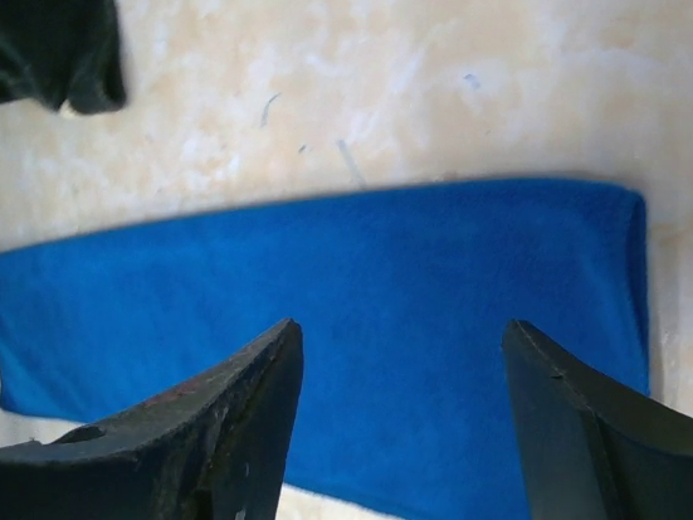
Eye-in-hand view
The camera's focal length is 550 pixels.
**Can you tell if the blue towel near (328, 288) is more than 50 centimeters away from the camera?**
No.

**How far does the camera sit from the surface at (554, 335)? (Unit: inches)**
7.4 inches.

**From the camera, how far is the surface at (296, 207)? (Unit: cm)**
26.1 centimeters.

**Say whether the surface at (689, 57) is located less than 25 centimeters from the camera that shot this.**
Yes.

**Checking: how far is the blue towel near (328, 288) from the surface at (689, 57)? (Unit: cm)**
17.0 centimeters.

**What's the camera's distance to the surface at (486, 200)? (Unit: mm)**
195 millimeters.

